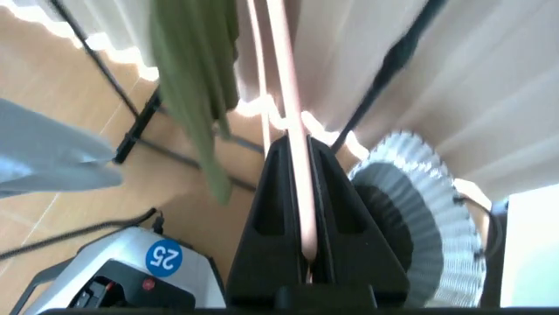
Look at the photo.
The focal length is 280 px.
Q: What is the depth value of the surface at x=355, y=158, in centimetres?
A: Around 112.2 cm
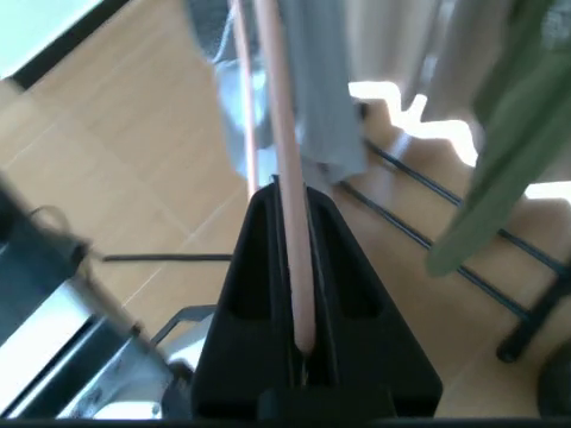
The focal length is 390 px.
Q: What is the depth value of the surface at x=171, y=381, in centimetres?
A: Around 33.4 cm
